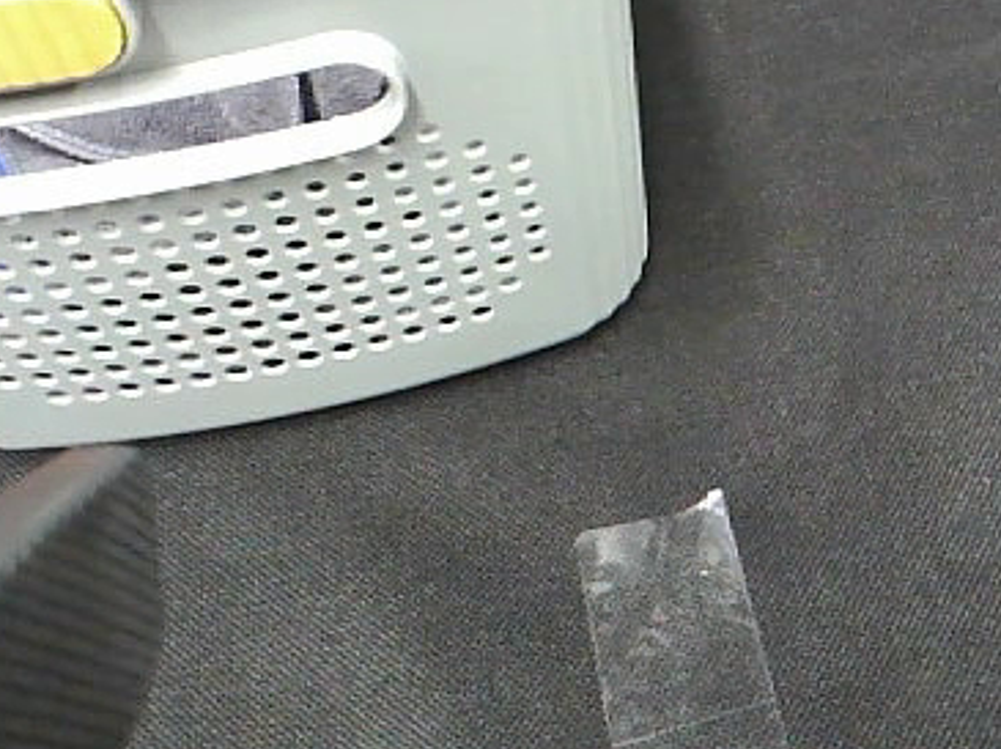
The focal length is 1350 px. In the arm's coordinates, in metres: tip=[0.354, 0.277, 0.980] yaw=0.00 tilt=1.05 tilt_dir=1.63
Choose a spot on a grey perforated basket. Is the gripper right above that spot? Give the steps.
Grey perforated basket: at (335, 281)
Going straight down, the gripper lands: below the picture
Error right in the picture ≈ -0.100 m
Error up in the picture ≈ 0.161 m
Picture right, in the arm's axes = (cos(yaw), sin(yaw)) = (cos(0.00), sin(0.00)) = (1.000, 0.000)
Picture up, in the arm's axes = (-sin(yaw), cos(yaw)) = (0.000, 1.000)
Move = error right · picture right + error up · picture up = -0.100 · (1.000, 0.000) + 0.161 · (0.000, 1.000) = (-0.100, 0.161) m
New position = tip + move = (0.354, 0.277) + (-0.100, 0.161) = (0.254, 0.438) m
Length of the move = √((-0.100)² + 0.161²) = 0.190 m
Lined up (within 0.02 m)? 0.190 ≥ 0.02, so no
